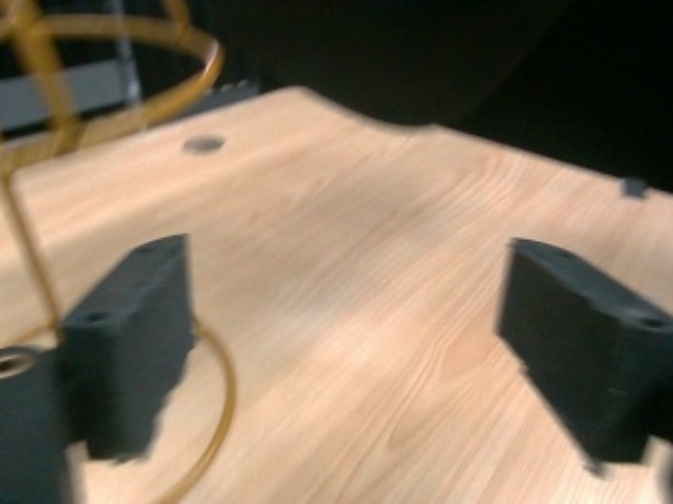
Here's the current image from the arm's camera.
From where the picture was taken, the surface at (379, 135) is about 59.5 cm away.
The camera depth at the small round grommet @ (202, 145) is 54.5 cm.
The distance from the camera to the surface at (179, 479) is 21.7 cm.
